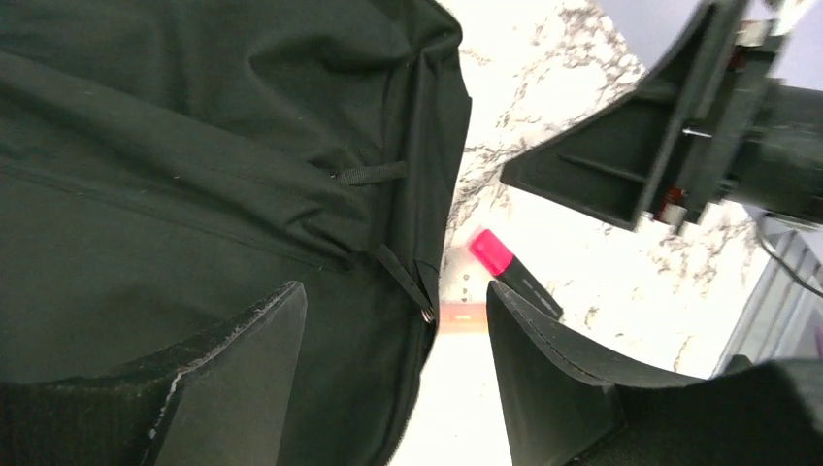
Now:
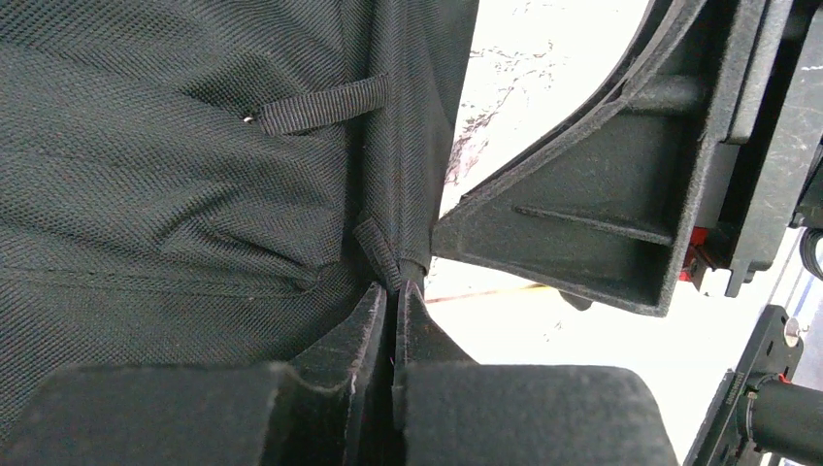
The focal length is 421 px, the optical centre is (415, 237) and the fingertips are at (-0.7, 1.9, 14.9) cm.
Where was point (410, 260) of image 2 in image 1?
[423, 262]
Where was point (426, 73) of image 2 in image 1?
[435, 162]
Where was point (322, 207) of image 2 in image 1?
[362, 222]
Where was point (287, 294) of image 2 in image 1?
[339, 270]
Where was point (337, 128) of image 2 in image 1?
[374, 184]
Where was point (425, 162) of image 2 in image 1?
[434, 207]
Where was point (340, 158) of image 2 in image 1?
[374, 199]
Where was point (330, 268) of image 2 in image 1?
[362, 258]
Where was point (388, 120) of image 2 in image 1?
[411, 184]
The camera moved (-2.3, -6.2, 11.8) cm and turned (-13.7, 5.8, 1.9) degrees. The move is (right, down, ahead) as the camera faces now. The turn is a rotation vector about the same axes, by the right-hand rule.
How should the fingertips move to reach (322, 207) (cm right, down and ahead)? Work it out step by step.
Same point in image 1: (362, 222)
Lens distortion: small
Corrected for the turn = (362, 222) rotated by (13.7, -5.8, -1.9) degrees = (313, 120)
Shift in y = 120 - 207 = -87 px
Pixels from centre = 120 - 237 = -117 px
Depth = (focal length * move down - pixels from centre * move ahead) / shift = (421 * (-6.2) - (-117) * 11.8) / (-87) = (-2610.2 - (-1380.6)) / (-87) = -1229.6 / (-87) = 14.1 cm
Right of the camera = (x - centre x) * depth / focal length = (322 - 415) * 14.1 / 421 = -3.1 cm
Down from the camera = (y - centre y) * depth / focal length = (207 - 237) * 14.1 / 421 = -1.0 cm
Offset = (right, down, depth) - fingertips = (-3.1, -1.0, 14.1) - (-0.7, 1.9, 14.9) = (-2.4, -2.9, -0.8) cm
Between the fingers? no
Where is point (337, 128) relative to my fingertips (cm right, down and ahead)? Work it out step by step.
Same point in image 1: (374, 184)
Lens distortion: small
Corrected for the turn = (374, 184) rotated by (13.7, -5.8, -1.9) degrees = (323, 77)
Shift in y = 77 - 128 = -51 px
Pixels from centre = 77 - 237 = -160 px
Depth = (focal length * move down - pixels from centre * move ahead) / shift = (421 * (-6.2) - (-160) * 11.8) / (-51) = (-2610.2 - (-1888)) / (-51) = -722.2 / (-51) = 14.2 cm
Right of the camera = (x - centre x) * depth / focal length = (337 - 415) * 14.2 / 421 = -2.6 cm
Down from the camera = (y - centre y) * depth / focal length = (128 - 237) * 14.2 / 421 = -3.7 cm
Offset = (right, down, depth) - fingertips = (-2.6, -3.7, 14.2) - (-0.7, 1.9, 14.9) = (-1.9, -5.6, -0.7) cm
Between the fingers? no
